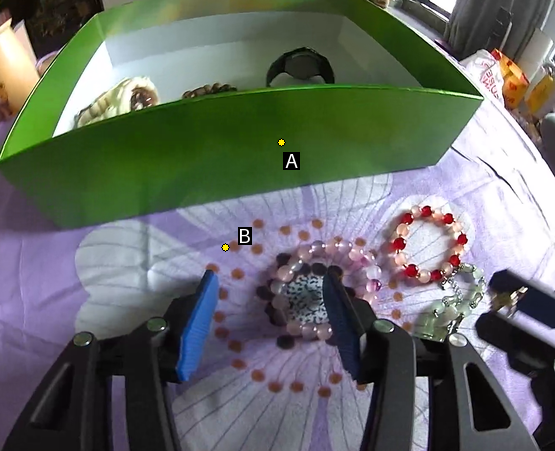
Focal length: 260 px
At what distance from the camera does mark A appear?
11.4 cm

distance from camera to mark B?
13.5 cm

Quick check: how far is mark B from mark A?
6.1 cm

